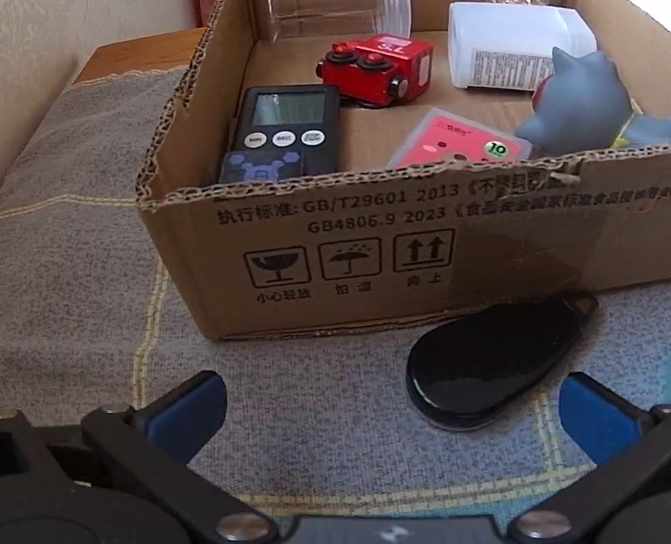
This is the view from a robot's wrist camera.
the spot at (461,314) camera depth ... 0.197 metres.
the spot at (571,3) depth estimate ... 0.318 metres.
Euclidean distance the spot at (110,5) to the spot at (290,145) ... 0.391 metres.
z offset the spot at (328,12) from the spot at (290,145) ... 0.068 metres.
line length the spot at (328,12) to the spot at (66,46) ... 0.251 metres.
